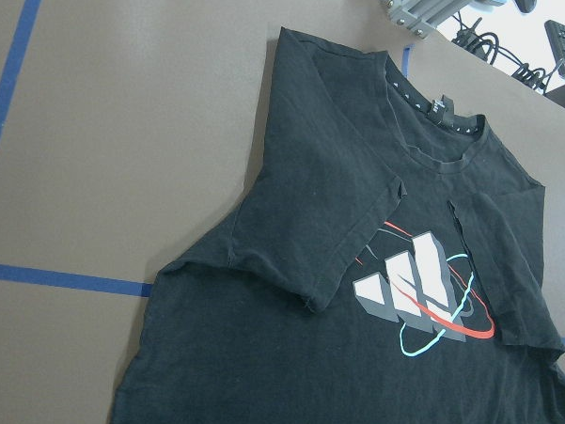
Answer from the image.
Distance from camera to the spot at pixel 276,159: does it exceed 0.59 metres? Write 1 for yes and 0 for no.
Answer: 0
Need to know if the spot at pixel 21,150 is further from the camera than the spot at pixel 430,52. Write 1 for yes and 0 for no.
Answer: 0
What's the z-distance of the spot at pixel 70,156 from the camera? Roughly is fine.
Answer: 0.32 metres
Does the spot at pixel 90,266 appear deeper in the image than the spot at pixel 415,403? Write 1 for yes and 0 for no.
Answer: 0
How far away does the spot at pixel 172,209 sit from the point where this was shot? Roughly is fine.
Answer: 0.35 metres
